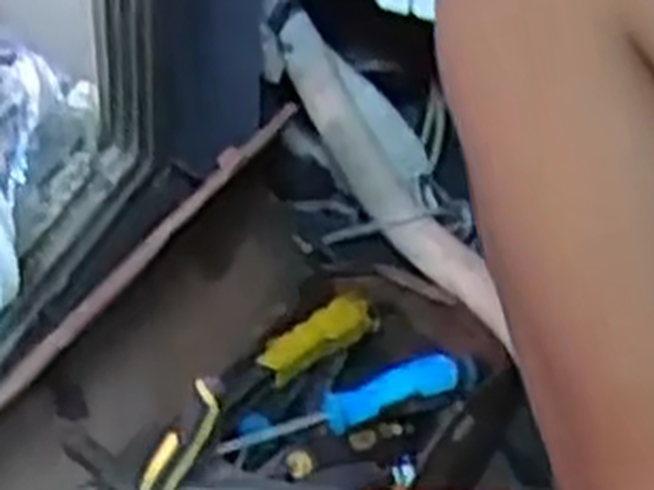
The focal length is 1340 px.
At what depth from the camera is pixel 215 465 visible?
0.819m

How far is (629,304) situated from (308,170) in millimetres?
639

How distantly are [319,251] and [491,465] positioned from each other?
0.209 metres

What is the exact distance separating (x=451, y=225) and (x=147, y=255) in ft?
0.842

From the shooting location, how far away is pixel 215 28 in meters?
0.858

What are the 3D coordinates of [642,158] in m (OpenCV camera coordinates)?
(0.096, -0.026, 0.416)

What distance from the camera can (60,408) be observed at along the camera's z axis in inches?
32.40

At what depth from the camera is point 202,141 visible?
916mm

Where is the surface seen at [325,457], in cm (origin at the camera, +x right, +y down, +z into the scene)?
(-0.1, 13.7, 86.2)

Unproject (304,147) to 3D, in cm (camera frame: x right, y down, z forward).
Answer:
(-1.7, -7.4, 102.4)

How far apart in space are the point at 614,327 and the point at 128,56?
0.501 meters

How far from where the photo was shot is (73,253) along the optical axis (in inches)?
33.26

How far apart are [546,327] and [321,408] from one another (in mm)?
474

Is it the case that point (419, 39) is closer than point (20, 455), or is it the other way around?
point (20, 455)

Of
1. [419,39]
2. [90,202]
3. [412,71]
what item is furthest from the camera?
[412,71]

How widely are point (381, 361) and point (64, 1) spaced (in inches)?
12.57

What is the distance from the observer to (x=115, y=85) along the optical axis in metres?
0.861

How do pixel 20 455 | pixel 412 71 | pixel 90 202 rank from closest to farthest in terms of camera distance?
pixel 20 455, pixel 90 202, pixel 412 71

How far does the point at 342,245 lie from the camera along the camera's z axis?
94.4 cm

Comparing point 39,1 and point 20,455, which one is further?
point 39,1

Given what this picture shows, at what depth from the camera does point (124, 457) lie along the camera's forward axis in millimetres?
869

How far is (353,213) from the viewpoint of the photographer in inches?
40.02

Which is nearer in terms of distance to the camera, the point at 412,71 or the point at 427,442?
the point at 427,442
